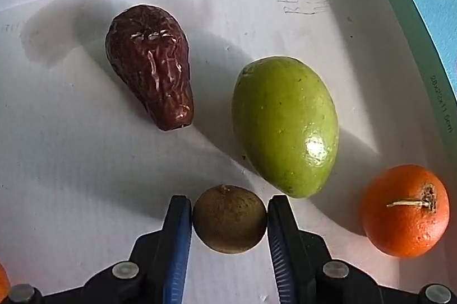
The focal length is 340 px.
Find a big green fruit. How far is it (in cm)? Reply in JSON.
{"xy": [282, 108], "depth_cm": 11.3}
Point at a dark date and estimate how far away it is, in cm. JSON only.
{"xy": [148, 52], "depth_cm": 13.0}
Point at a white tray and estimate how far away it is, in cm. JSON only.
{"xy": [54, 168], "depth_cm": 14.0}
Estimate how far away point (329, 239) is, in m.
0.13
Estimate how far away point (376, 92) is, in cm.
15.1
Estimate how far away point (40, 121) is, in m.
0.15
